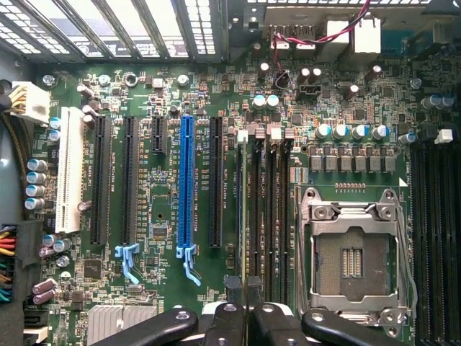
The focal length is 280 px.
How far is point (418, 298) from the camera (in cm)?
19.4
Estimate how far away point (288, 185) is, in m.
0.201
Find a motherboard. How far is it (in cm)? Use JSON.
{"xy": [181, 179], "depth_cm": 19.6}
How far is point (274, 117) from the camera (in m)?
0.206
